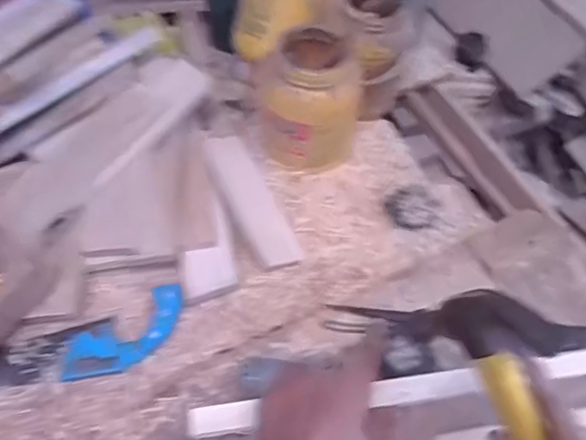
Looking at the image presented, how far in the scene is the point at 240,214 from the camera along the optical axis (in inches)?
32.91

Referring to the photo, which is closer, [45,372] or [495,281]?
[45,372]

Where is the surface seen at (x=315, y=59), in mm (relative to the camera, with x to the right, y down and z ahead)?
(36, -250, 843)

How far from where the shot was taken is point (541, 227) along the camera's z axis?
862 millimetres

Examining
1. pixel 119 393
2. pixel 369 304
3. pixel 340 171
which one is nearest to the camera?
pixel 119 393

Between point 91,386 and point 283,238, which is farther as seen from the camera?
point 283,238

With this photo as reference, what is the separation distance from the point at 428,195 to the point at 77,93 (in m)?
0.583

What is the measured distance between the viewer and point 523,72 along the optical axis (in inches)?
55.33

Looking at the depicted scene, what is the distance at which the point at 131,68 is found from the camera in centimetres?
82.2

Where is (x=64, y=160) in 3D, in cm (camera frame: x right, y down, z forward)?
(-33.0, -8.7, 79.7)

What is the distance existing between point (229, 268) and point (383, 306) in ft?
0.759

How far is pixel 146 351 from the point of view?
2.417ft

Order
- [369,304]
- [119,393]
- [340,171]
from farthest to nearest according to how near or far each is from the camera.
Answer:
[340,171]
[369,304]
[119,393]

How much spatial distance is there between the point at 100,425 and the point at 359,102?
593 millimetres

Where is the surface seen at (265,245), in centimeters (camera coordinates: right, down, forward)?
(-4.1, 3.9, 82.8)

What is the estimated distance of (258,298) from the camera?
79.2 cm

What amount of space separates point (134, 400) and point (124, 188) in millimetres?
286

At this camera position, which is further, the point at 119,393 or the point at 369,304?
the point at 369,304

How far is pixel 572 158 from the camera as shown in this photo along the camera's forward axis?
1534mm

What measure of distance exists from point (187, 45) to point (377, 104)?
38.8 cm

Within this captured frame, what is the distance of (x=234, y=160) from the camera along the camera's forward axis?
0.847 metres

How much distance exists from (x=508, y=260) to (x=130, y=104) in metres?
0.615

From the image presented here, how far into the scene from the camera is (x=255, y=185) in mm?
850
